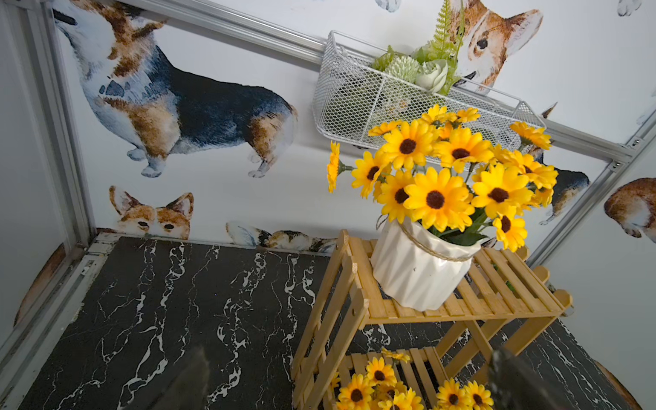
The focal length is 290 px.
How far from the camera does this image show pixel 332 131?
43.0 centimetres

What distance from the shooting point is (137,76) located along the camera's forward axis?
1.548 feet

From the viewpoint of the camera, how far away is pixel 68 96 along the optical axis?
469 mm

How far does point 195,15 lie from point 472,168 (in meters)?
0.42

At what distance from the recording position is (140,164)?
1.812 ft

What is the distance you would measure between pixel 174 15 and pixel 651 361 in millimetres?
1147

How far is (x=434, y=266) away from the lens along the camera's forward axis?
0.814ft

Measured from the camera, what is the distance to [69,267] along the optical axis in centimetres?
55.8

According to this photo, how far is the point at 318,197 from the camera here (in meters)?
0.65

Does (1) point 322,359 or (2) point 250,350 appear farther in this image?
(2) point 250,350

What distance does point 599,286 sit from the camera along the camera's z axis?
28.47 inches

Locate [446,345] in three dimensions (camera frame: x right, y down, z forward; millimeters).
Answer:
(228, 252, 533)

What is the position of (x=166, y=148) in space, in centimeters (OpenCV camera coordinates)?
(-28.9, -9.6, 54.2)

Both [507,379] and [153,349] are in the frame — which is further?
[153,349]

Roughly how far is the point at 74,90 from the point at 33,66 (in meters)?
0.06

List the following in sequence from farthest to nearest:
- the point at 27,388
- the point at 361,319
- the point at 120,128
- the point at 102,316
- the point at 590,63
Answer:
the point at 590,63, the point at 120,128, the point at 102,316, the point at 27,388, the point at 361,319

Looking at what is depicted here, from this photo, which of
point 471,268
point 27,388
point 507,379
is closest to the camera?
point 507,379

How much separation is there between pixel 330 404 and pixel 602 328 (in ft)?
2.75

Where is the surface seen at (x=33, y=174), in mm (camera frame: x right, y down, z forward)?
(-444, -44, 469)

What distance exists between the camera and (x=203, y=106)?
509 millimetres

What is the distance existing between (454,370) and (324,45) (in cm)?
57.2

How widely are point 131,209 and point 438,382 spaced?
666 mm

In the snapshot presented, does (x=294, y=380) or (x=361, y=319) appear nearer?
(x=361, y=319)
